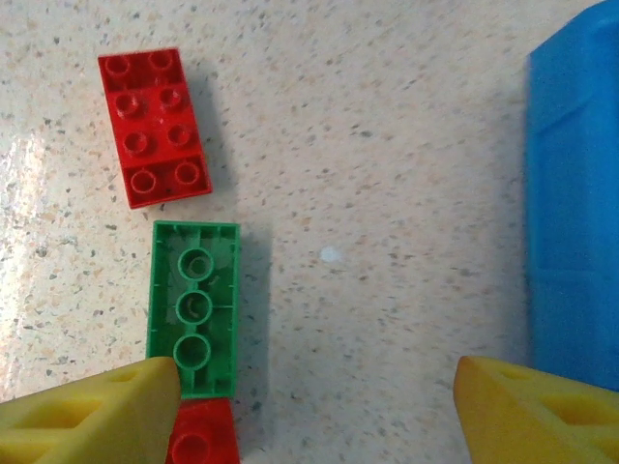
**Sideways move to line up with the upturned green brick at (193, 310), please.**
47 millimetres left.

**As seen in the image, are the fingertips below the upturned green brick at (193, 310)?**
Yes.

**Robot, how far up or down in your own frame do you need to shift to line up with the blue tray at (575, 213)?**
14 millimetres up.

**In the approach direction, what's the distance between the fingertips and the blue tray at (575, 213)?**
72 millimetres.

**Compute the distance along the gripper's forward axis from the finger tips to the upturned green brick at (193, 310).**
50 millimetres.

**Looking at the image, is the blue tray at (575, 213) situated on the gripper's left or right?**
Right.

